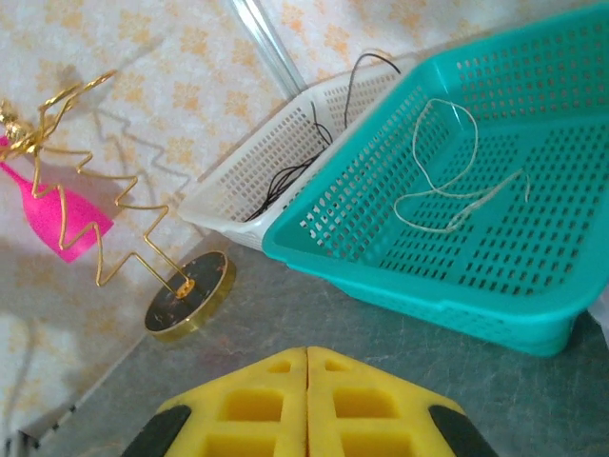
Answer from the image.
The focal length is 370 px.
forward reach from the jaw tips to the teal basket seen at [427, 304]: 9.3 centimeters
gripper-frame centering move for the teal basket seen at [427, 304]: 6.4 centimeters right and 5.3 centimeters down
